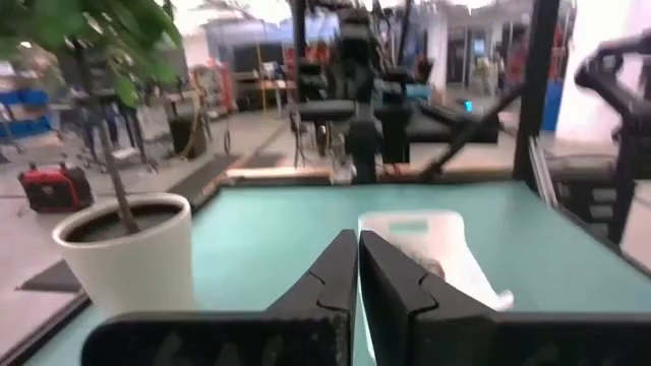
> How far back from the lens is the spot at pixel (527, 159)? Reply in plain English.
The distance between the lens and the spot at pixel (527, 159) is 76.1 cm.
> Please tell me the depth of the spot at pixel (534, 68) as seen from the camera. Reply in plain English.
From the lens, the spot at pixel (534, 68) is about 69.9 cm away.
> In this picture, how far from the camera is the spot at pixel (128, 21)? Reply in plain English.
From the lens, the spot at pixel (128, 21) is about 30.5 cm away.
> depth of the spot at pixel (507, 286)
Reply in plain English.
In this image, the depth of the spot at pixel (507, 286) is roughly 42.2 cm.
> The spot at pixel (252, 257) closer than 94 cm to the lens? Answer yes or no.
Yes
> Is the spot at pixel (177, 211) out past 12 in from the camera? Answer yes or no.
Yes
